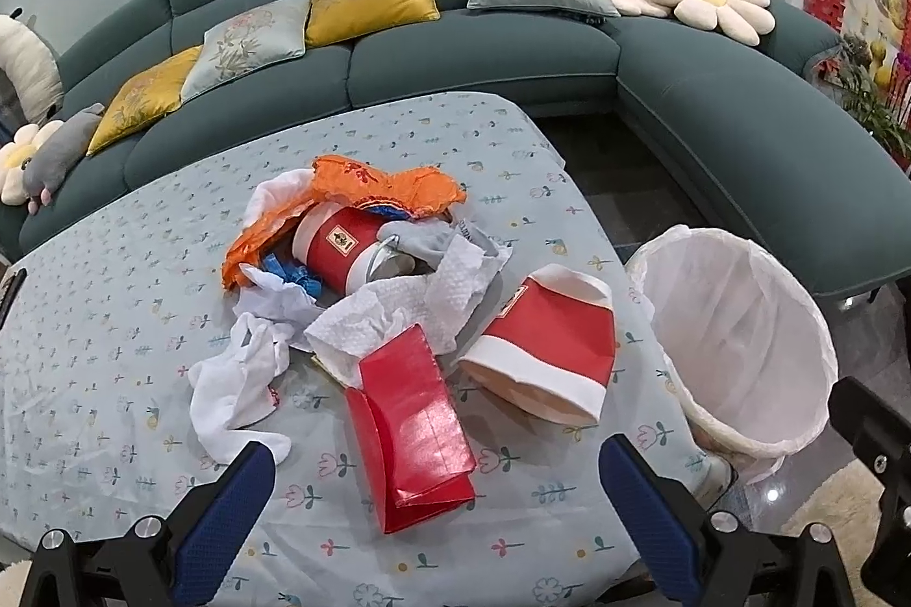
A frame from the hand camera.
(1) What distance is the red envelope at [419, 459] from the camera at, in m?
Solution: 0.180
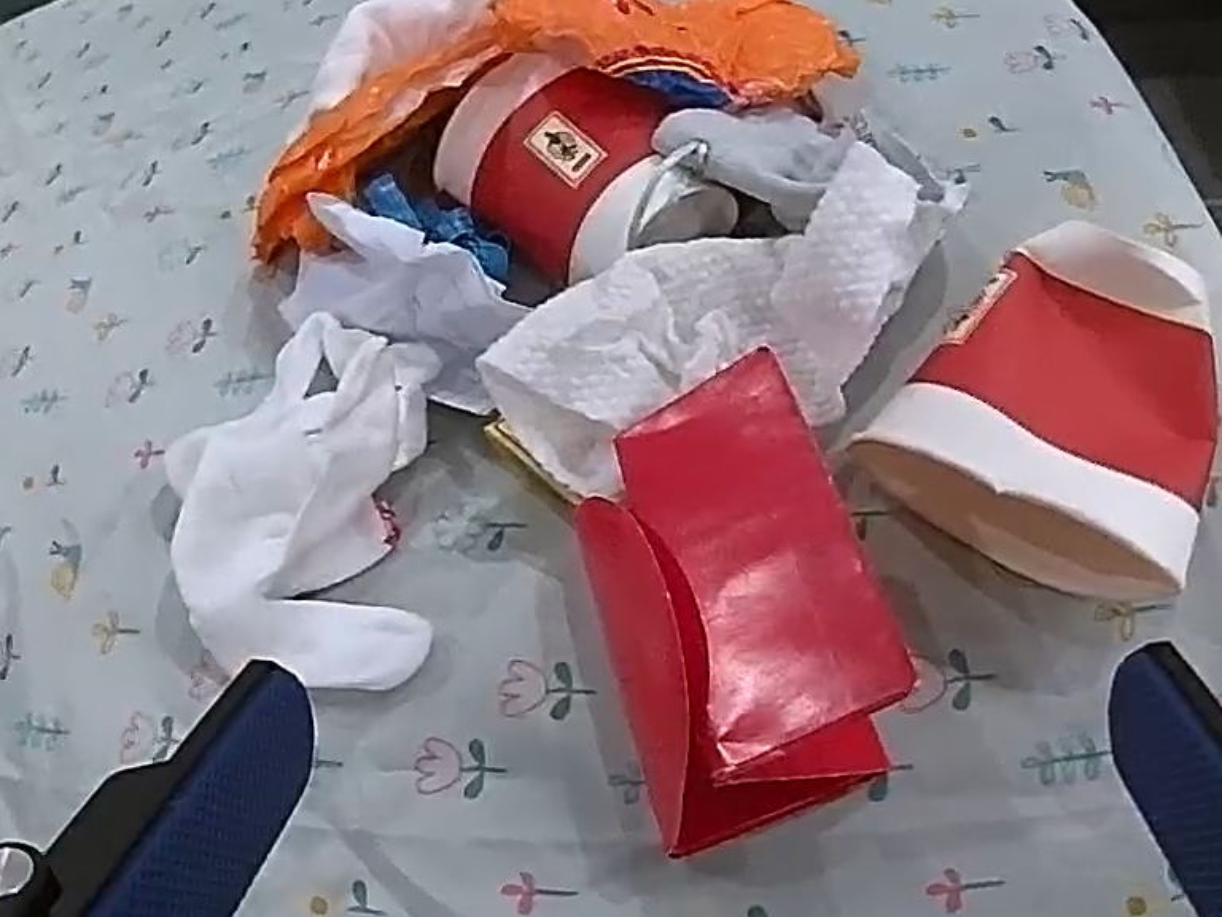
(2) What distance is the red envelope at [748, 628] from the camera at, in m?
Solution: 0.192
